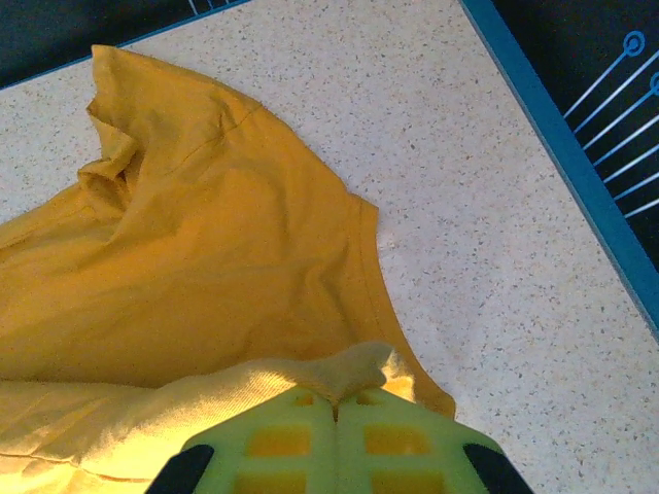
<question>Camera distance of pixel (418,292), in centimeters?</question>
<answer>Approx. 34.6cm</answer>
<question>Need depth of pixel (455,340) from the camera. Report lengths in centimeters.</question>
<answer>Approx. 33.6cm</answer>
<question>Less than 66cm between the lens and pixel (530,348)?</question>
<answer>Yes</answer>
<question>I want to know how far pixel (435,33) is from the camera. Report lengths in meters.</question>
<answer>Approx. 0.408m</answer>
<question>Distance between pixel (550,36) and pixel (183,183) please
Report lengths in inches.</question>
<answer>Approx. 14.2in</answer>
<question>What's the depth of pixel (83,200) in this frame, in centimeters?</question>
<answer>Approx. 36.6cm</answer>
